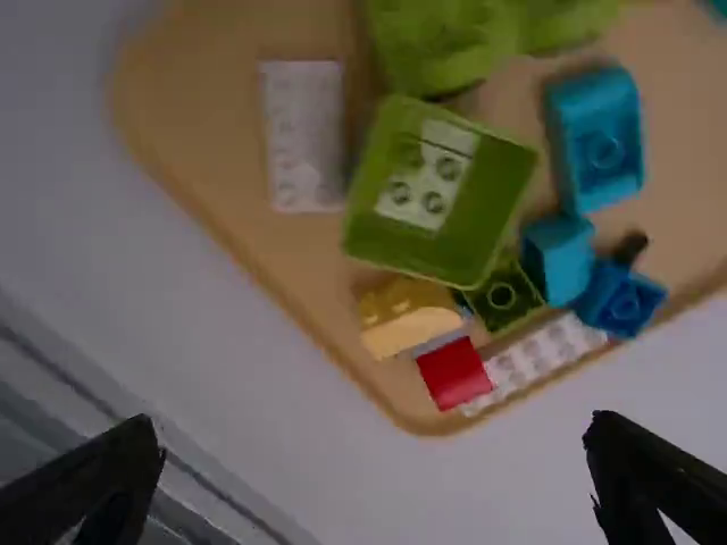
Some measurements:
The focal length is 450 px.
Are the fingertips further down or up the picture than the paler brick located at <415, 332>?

The fingertips are further down in the picture.

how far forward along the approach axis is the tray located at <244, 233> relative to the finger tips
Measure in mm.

About 134 mm along the axis.

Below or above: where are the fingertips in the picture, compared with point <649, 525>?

The fingertips appear above point <649, 525> in the picture.

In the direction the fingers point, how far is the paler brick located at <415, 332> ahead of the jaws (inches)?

Approximately 4.5 in.

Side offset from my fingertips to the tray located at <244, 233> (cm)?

Maybe 6.3 cm to the left.

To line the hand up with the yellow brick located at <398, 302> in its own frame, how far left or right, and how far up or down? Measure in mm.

The gripper should go 11 mm to the right and 33 mm down.

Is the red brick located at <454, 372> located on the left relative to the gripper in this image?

no

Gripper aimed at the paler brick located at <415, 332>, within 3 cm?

no

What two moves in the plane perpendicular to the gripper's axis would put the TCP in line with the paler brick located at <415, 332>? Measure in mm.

The sideways and vertical offset from the gripper's axis to the paler brick located at <415, 332> is 20 mm to the right and 47 mm down.

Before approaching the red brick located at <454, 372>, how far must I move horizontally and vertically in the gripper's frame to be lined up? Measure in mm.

To center the red brick located at <454, 372> on the tool axis, the gripper moves 43 mm to the right and 79 mm down.

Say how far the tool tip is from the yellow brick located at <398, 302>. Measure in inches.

Approximately 4.8 in.

